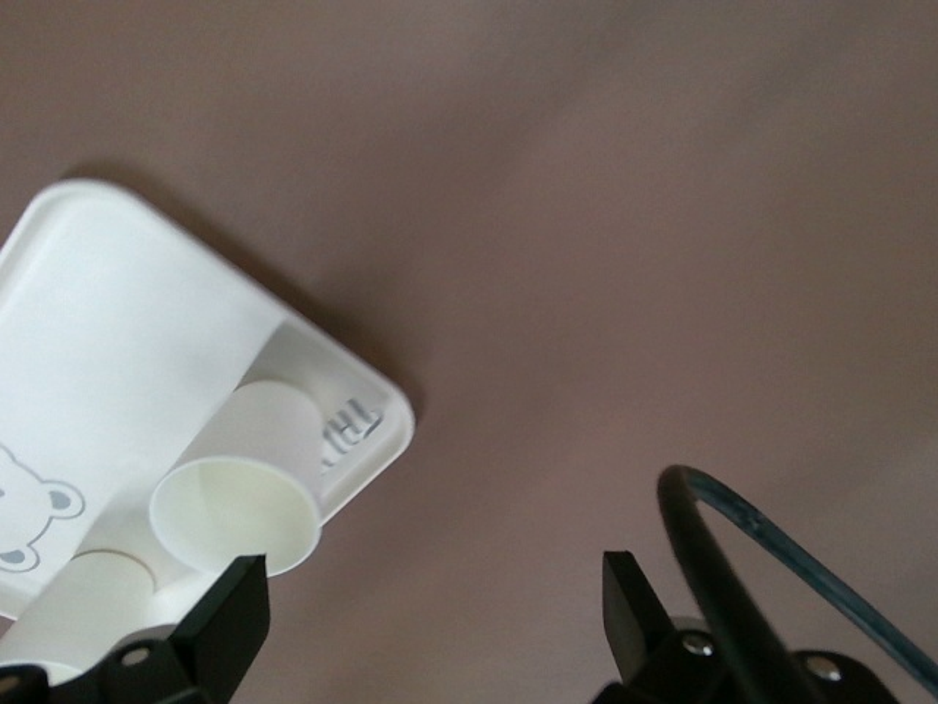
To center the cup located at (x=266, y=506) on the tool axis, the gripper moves 3.4 inches to the left and 1.0 inches down.
